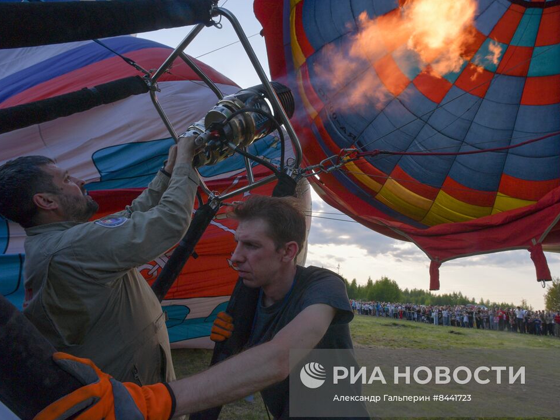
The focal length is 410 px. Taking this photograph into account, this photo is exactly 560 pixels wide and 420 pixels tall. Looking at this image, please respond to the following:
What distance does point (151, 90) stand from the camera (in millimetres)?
2043

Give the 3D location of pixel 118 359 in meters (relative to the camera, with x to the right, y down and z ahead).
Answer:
(-0.59, 0.54, 1.50)

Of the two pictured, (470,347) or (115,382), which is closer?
(115,382)

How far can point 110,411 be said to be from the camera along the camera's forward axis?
2.67ft

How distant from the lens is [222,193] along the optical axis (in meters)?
4.51

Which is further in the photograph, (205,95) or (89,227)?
(205,95)

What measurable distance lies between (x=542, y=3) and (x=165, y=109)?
416 centimetres

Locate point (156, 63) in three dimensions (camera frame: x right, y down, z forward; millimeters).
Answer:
(-1361, -1611, 4510)

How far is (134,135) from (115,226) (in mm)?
3140

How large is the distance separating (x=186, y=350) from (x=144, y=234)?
448cm

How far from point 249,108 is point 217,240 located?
9.90 ft

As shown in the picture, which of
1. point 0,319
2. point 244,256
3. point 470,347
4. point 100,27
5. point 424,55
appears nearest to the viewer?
point 0,319

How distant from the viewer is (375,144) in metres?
4.76

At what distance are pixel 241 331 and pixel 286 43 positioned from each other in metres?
3.86

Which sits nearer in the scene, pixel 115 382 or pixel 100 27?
pixel 115 382

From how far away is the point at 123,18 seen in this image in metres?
1.35

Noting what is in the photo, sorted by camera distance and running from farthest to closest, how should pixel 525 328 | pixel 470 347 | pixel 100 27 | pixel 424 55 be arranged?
pixel 525 328, pixel 470 347, pixel 424 55, pixel 100 27

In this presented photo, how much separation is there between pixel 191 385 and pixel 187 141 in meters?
0.94

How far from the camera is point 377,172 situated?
5.16 meters

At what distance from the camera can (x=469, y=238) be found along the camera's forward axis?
4049mm

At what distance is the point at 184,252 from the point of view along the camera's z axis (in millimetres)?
2155

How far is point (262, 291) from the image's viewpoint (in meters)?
1.71

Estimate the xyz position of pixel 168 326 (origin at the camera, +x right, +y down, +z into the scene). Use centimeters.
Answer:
(-127, 134, 471)
